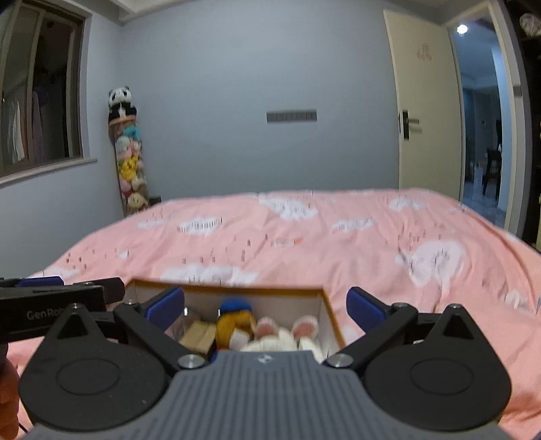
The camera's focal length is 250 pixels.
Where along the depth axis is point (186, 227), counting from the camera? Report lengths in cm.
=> 85.1 centimetres
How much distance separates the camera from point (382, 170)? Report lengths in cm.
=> 202.8 centimetres
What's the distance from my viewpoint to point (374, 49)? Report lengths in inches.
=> 66.6 inches
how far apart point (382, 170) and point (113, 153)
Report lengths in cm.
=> 245.7 centimetres
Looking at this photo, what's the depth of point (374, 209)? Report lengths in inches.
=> 38.2 inches
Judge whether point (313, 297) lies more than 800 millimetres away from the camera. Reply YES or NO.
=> NO
